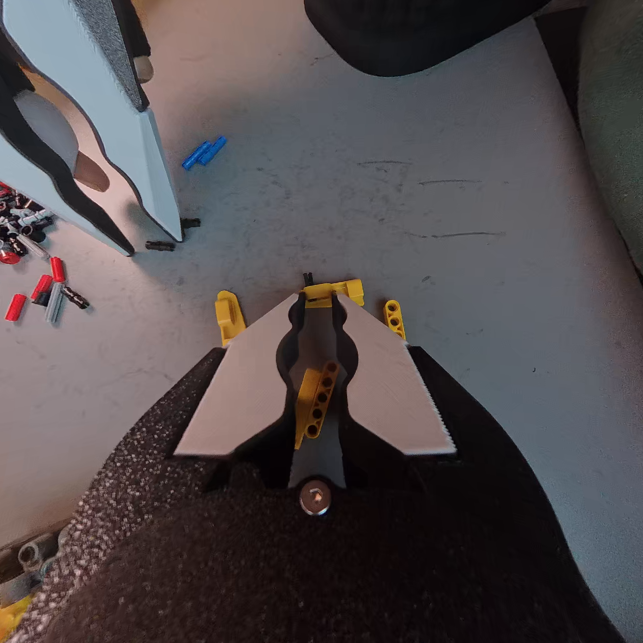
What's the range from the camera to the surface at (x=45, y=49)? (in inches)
It's about 3.8 in away.
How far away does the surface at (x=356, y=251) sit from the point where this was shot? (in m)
Around 0.164 m.
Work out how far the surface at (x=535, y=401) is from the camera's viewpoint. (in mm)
I'd say 139 mm.
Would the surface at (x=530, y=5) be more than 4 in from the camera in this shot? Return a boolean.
true
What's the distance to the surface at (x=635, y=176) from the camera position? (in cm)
That's 13.5 cm.
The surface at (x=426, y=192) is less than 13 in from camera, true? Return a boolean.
true
